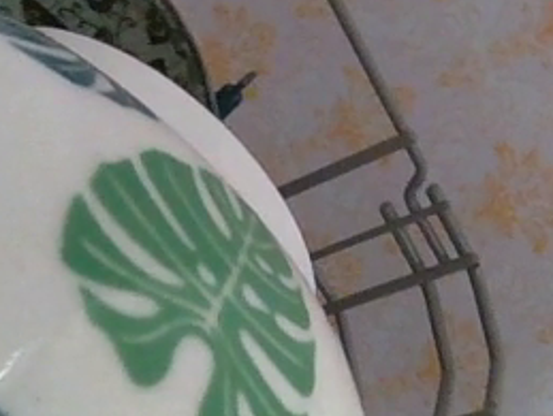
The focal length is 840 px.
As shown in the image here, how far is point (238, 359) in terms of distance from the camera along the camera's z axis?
6.2 cm

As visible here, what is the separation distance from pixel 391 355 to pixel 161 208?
0.409 metres

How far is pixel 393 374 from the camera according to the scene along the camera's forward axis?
45.9cm

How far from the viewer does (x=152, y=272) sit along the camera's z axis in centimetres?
6.0

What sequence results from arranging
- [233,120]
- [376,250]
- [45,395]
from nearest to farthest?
1. [45,395]
2. [376,250]
3. [233,120]

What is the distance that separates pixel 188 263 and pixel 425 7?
1.330 ft

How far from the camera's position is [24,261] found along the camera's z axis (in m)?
0.052

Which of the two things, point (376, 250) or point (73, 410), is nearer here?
point (73, 410)

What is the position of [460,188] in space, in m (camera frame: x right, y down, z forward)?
(0.097, -0.010, 0.438)

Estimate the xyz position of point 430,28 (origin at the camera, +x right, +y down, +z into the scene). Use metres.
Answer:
(0.081, -0.094, 0.444)

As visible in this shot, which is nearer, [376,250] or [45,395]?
[45,395]

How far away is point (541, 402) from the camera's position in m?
0.421

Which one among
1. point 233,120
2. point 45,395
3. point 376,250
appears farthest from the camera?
point 233,120

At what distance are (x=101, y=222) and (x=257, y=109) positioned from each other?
441 mm

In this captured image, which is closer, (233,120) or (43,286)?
(43,286)

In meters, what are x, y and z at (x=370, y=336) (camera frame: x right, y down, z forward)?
(0.053, 0.072, 0.465)

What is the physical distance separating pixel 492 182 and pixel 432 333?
0.289ft

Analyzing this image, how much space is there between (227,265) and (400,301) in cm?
39.8

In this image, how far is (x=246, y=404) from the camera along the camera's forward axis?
60 millimetres

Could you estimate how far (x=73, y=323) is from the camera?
5.2 centimetres

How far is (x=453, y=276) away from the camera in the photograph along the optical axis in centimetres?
44.1

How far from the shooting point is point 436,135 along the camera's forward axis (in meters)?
0.444
